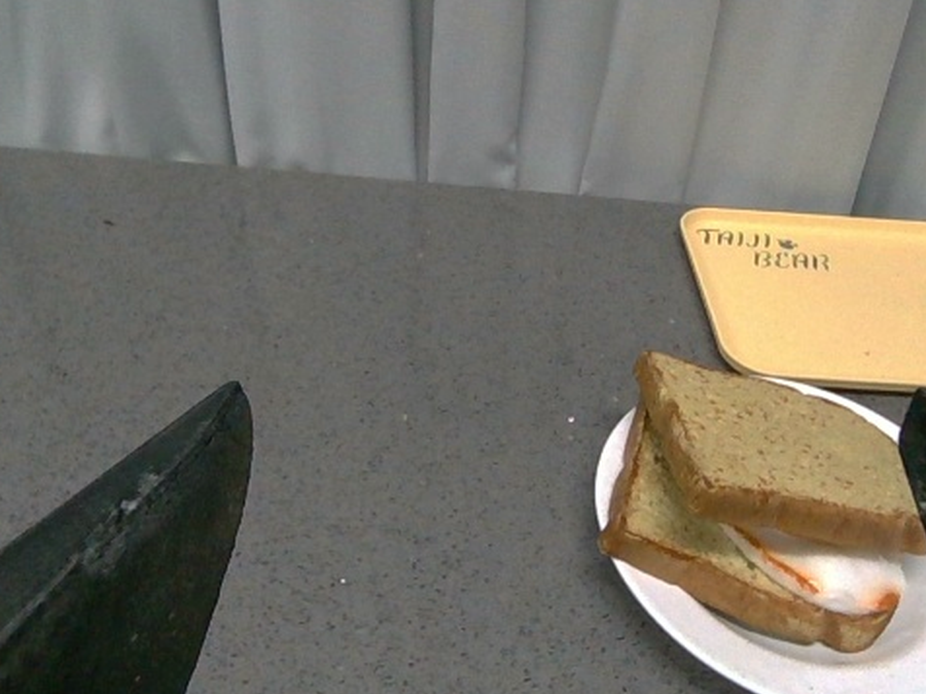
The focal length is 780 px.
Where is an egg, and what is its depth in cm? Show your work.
Position in the image: (843, 580)
Edge pixels: (804, 597), (816, 542)
Apparent size = √((816 - 804)² + (597 - 542)²) = 56 px
Actual size ≈ 2.6 cm
Depth = focal length · actual size / apparent size = 780 · 2.6 / 56 = 36.2 cm
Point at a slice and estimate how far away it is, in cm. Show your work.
Position in the image: (652, 531)
Edge pixels: (619, 477), (826, 645)
Apparent size = √((826 - 619)² + (645 - 477)²) = 267 px
Actual size ≈ 11.8 cm
Depth = focal length · actual size / apparent size = 780 · 11.8 / 267 = 34.5 cm
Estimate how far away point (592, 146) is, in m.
0.708
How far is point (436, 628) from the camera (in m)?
0.357
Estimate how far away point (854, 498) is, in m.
0.350
